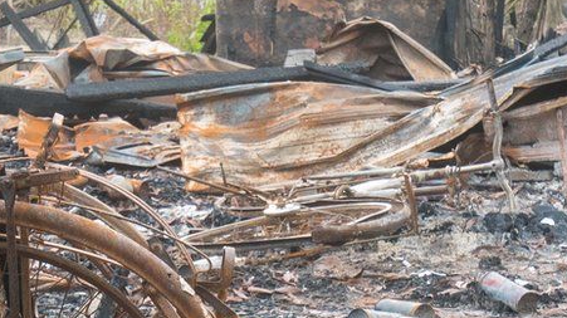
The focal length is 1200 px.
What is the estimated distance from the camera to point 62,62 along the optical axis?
44.2 ft

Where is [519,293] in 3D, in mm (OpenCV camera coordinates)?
(1243, 711, 6384)

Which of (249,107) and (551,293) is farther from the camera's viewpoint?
(249,107)

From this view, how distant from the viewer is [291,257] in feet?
24.8

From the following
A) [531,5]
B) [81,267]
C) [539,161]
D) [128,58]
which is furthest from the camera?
[531,5]

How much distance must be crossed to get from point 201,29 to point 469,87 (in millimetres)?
10249

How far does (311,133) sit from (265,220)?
258cm

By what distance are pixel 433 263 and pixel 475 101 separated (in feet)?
8.28

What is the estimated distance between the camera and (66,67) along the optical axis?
13.6m

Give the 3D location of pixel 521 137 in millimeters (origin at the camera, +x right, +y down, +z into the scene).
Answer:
(1807, -159, 9293)

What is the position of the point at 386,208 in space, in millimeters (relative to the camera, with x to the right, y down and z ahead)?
(649, 311, 7621)

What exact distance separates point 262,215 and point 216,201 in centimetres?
164

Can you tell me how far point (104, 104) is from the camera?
12.2 m

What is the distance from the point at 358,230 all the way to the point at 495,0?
471 inches

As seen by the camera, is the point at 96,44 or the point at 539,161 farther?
the point at 96,44

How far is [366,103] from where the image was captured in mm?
10349

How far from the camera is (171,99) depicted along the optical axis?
1264 cm

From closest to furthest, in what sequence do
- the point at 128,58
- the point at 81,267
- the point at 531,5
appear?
the point at 81,267, the point at 128,58, the point at 531,5

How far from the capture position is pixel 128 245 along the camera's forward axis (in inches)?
114

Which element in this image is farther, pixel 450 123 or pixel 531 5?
pixel 531 5

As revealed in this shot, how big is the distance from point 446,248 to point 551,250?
2.09 ft

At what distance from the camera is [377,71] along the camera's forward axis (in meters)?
13.4

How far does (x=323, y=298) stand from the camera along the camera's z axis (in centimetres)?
682
